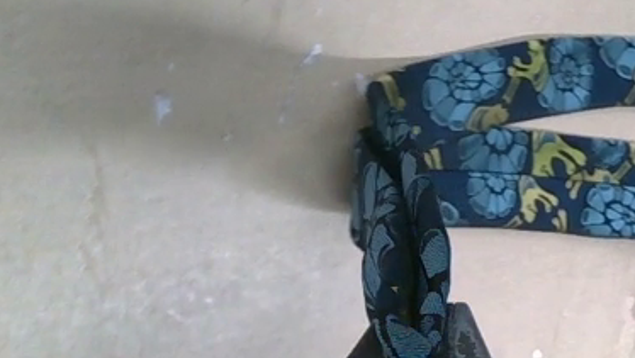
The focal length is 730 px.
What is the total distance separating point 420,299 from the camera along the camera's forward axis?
135mm

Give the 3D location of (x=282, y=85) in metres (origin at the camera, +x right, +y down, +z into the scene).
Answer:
(-0.010, -0.031, 0.255)

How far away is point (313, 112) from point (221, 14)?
4.5cm

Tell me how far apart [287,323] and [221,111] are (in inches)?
3.15

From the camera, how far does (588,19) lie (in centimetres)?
31.9

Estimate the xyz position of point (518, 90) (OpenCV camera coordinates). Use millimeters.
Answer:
(85, -37, 299)

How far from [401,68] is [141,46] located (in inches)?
3.68

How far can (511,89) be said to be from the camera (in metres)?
0.297

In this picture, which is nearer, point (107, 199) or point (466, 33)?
point (107, 199)

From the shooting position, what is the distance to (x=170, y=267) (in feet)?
0.810

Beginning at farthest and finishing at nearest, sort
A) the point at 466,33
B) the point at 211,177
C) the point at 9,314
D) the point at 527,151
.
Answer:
the point at 527,151
the point at 466,33
the point at 211,177
the point at 9,314

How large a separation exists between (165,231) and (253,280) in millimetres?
36

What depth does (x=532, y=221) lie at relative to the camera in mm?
310

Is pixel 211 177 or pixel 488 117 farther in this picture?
pixel 488 117

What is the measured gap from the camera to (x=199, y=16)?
23.8cm

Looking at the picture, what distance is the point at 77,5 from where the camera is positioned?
222mm

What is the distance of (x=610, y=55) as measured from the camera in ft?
1.053

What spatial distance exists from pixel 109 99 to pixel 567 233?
0.670ft

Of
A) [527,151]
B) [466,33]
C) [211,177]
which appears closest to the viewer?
[211,177]

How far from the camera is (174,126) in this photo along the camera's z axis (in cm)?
24.0

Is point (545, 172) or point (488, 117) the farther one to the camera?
point (545, 172)

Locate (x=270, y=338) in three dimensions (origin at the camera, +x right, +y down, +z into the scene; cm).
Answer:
(-1.5, 5.7, 26.8)

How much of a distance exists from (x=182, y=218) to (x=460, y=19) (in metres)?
0.130
